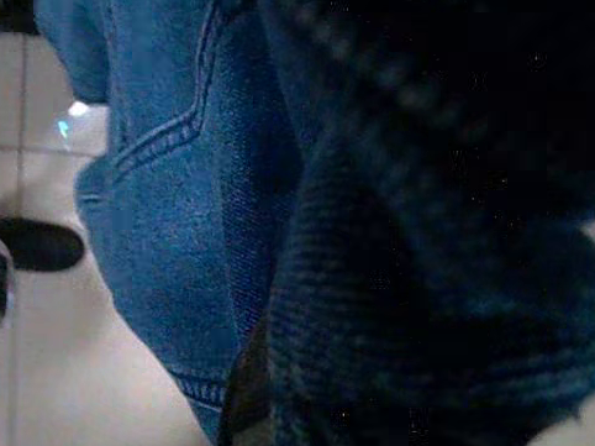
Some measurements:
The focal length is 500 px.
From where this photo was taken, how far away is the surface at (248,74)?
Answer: 3.6in
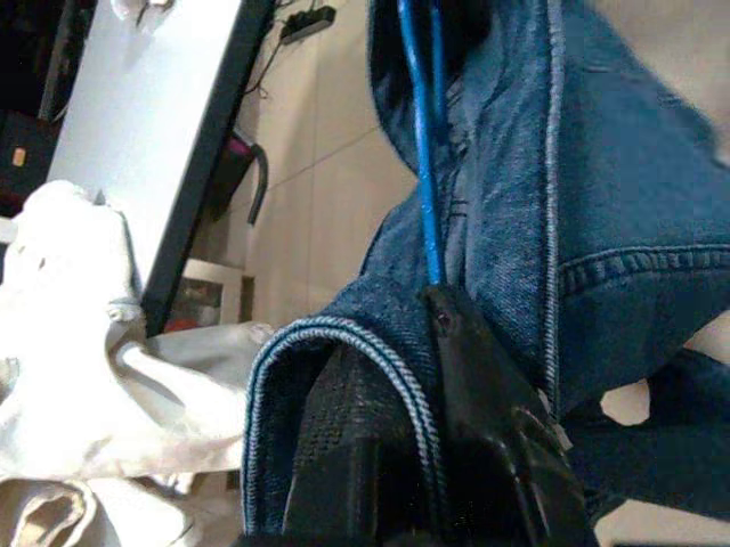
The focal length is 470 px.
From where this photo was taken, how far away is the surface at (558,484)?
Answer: 2.2in
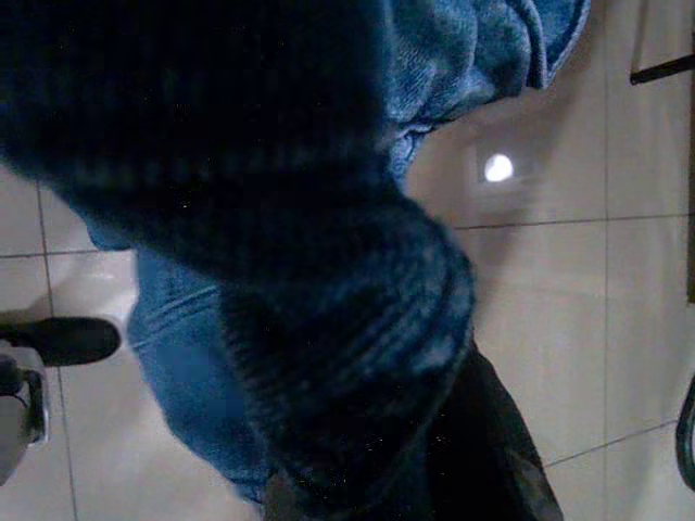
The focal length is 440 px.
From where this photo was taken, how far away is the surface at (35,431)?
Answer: 14.2in
